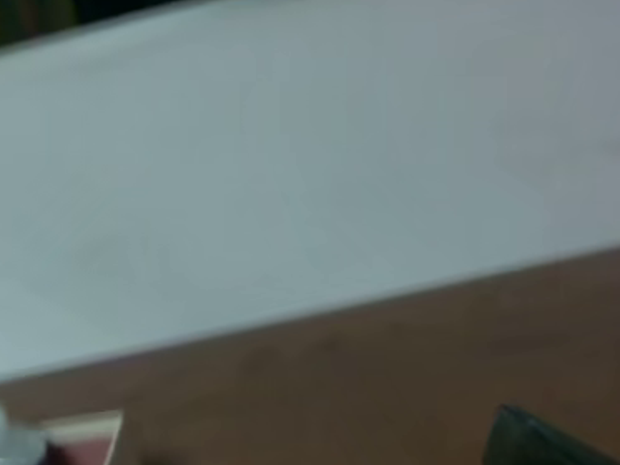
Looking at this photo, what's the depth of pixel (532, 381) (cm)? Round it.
50
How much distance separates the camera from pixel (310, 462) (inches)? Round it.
17
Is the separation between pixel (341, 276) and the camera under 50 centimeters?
No.
